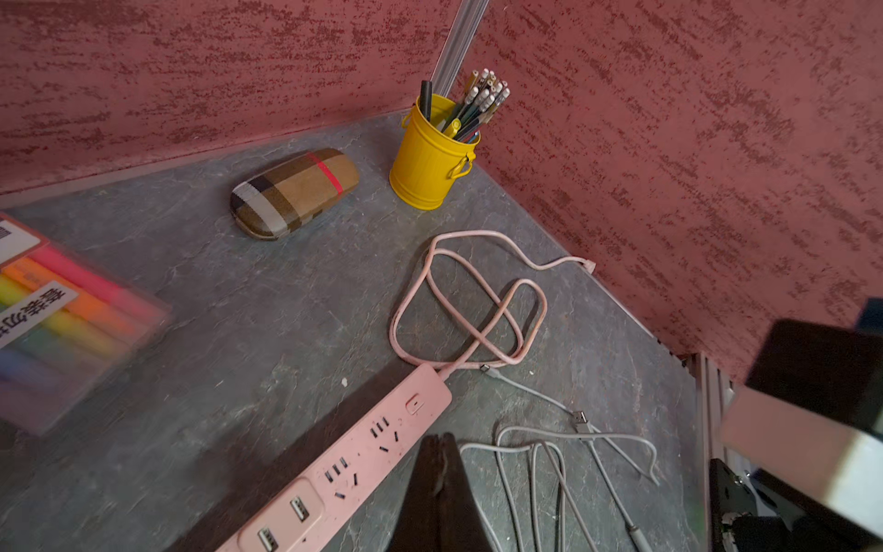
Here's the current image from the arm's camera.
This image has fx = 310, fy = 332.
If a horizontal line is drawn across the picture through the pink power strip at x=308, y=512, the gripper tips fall above it.
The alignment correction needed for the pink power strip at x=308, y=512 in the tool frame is 7 centimetres left and 10 centimetres down.
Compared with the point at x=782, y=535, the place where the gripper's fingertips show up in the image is higher.
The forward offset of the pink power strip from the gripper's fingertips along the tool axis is 4 centimetres.
